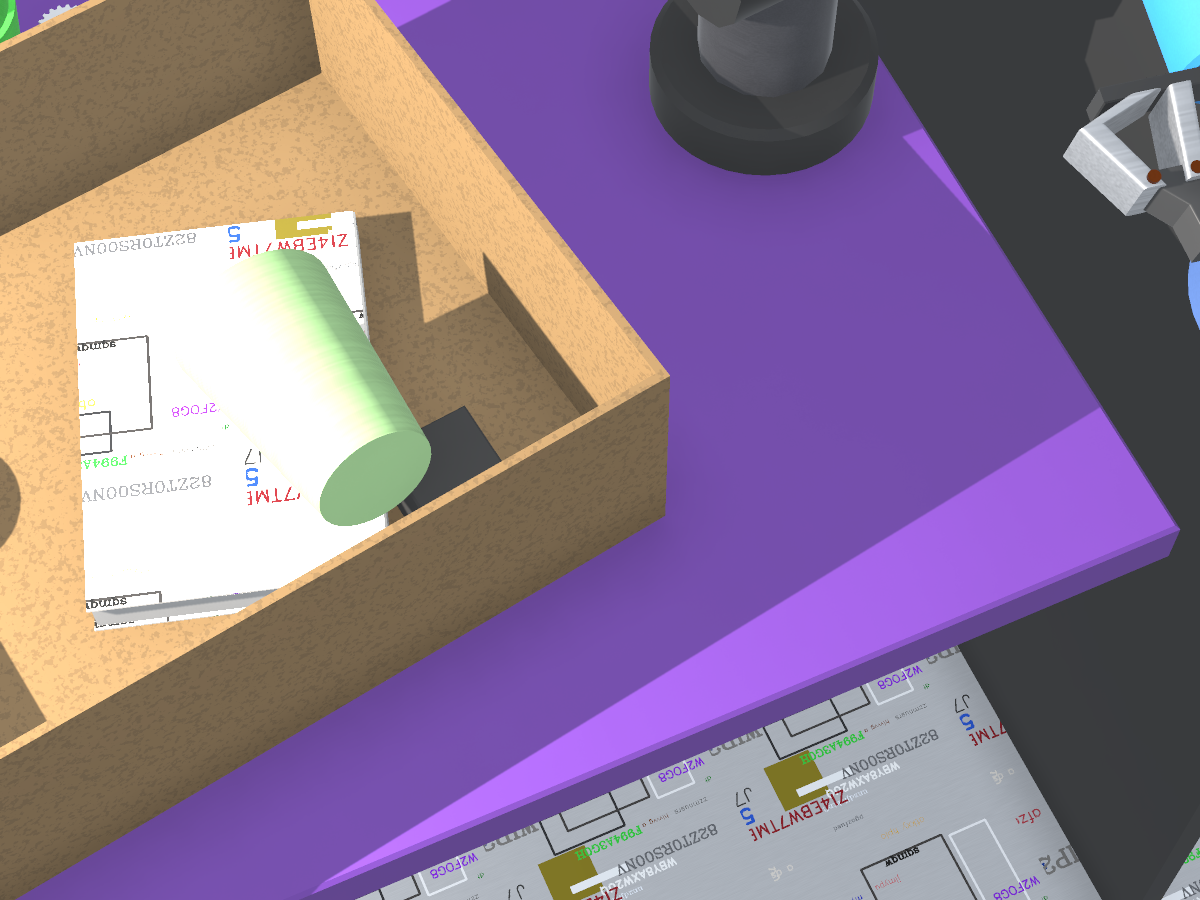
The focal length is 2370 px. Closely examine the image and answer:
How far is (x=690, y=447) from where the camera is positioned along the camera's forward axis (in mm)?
1064

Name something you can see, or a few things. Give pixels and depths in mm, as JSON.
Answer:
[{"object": "cup", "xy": [304, 384], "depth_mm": 967}]

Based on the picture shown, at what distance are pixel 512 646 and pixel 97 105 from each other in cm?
31.9

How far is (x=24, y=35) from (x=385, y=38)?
6.16 inches

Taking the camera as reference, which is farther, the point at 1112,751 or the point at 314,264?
the point at 1112,751

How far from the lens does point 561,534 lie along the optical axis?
3.275 feet

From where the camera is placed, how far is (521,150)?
3.756 feet

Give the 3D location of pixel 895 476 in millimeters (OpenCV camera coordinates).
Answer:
(132, 12, 1056)

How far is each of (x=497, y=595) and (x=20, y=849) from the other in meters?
0.221

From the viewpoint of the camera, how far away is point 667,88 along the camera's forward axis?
3.679ft

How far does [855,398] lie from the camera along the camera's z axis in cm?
107.5

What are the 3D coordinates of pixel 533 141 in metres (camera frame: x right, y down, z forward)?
(-0.032, -0.150, 1.147)

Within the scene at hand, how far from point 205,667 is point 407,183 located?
31.4 centimetres

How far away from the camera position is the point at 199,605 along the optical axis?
1.015m

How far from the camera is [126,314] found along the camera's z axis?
3.522 feet

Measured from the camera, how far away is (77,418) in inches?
42.13

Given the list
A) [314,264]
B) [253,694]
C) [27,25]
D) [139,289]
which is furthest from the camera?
[27,25]

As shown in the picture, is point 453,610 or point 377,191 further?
point 377,191
